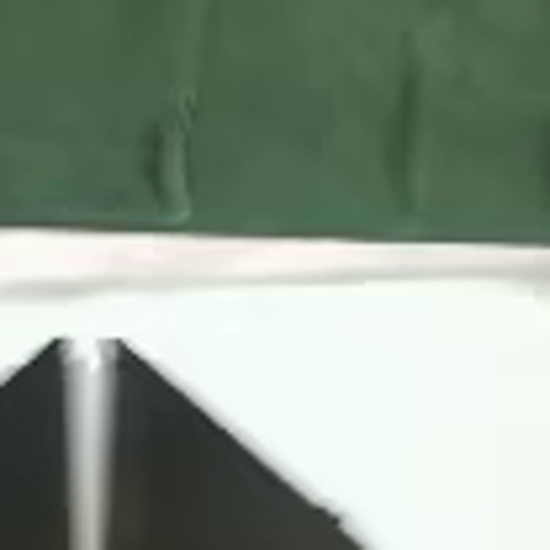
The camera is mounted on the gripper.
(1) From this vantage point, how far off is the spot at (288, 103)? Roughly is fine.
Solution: 373 millimeters
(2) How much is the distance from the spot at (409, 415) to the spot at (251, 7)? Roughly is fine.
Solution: 136 millimeters
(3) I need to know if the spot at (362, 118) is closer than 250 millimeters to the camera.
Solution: no
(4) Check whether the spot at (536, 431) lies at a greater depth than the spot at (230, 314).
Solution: yes
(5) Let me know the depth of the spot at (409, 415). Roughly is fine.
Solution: 406 millimeters
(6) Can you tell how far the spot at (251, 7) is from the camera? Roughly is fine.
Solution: 365 millimeters
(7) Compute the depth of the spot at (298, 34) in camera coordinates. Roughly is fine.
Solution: 375 millimeters
